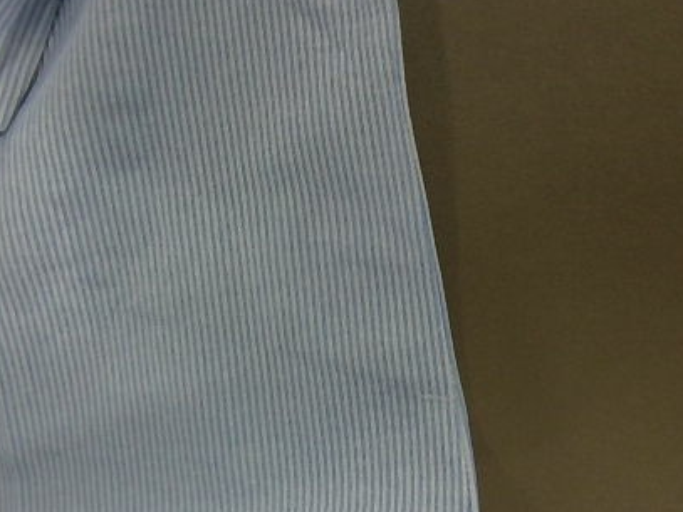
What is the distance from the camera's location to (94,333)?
25.3 cm

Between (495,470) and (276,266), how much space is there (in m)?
0.09

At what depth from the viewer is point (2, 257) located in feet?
0.83

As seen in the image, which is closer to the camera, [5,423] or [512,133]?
[512,133]

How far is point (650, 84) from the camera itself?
0.22 meters

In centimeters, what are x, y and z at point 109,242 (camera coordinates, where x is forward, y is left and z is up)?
(25.0, 7.4, 0.4)

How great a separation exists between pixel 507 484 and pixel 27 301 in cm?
16.3

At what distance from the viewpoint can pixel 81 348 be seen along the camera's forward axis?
254 millimetres

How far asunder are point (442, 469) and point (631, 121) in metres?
0.12

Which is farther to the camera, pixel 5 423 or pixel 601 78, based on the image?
pixel 5 423

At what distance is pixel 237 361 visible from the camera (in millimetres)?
247

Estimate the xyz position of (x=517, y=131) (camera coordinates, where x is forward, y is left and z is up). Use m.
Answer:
(0.232, -0.053, 0.037)

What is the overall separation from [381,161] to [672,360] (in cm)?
10.5

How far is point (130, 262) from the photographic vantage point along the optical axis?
0.821ft

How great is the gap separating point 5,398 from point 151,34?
128mm

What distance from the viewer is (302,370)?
242mm

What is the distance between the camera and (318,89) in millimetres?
238

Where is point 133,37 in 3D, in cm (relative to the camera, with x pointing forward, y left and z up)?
(24.3, 6.5, 6.8)

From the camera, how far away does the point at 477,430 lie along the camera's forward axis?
240mm
